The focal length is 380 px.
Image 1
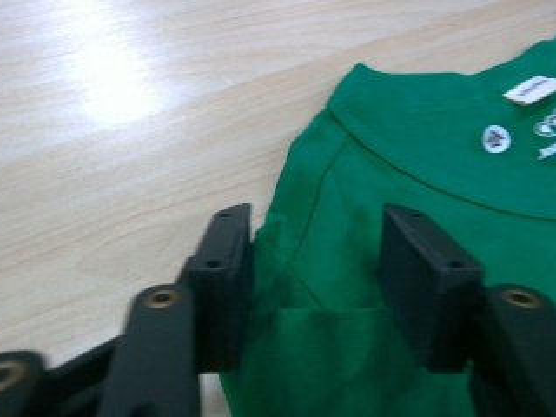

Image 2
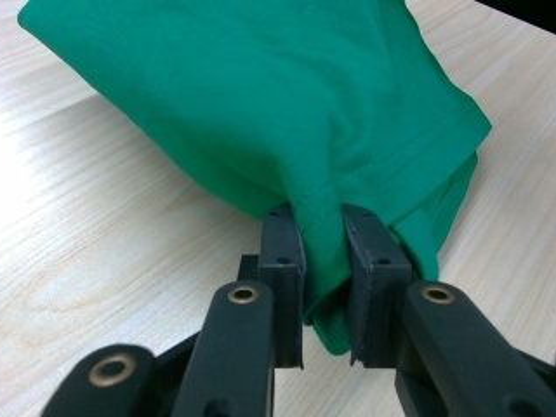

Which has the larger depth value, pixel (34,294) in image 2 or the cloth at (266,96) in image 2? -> Pixel (34,294) in image 2.
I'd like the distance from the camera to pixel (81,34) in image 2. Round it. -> Around 15 centimeters.
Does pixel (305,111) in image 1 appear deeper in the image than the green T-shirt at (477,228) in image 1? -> Yes.
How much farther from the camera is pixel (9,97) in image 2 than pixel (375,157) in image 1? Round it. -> 11 centimeters.
